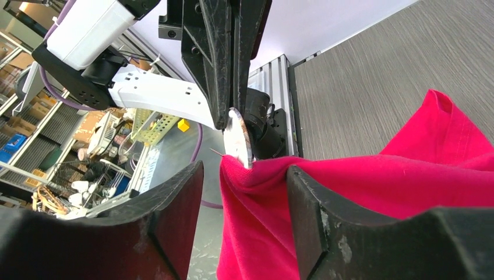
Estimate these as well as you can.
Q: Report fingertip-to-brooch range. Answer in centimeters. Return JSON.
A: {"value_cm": 2.4}
